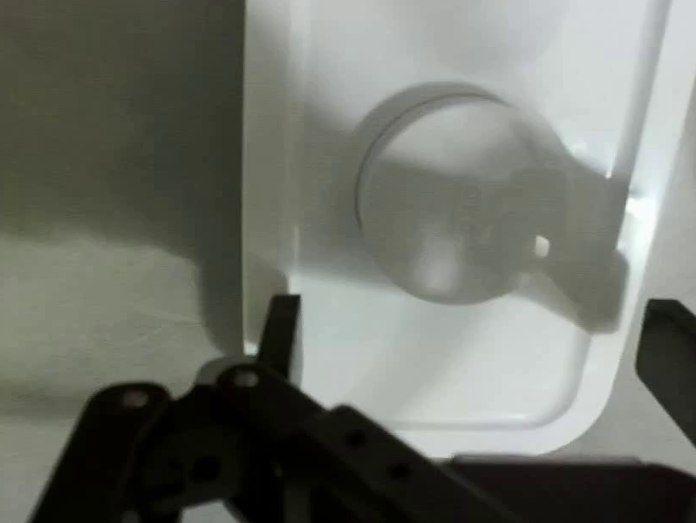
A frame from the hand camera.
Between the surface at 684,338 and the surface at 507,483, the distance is 3 in.
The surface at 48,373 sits 8 in from the camera.
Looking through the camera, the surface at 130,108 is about 7 in away.
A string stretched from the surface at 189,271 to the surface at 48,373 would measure 2 in.
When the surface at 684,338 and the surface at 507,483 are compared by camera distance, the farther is the surface at 684,338.
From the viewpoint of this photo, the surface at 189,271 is 8 in away.
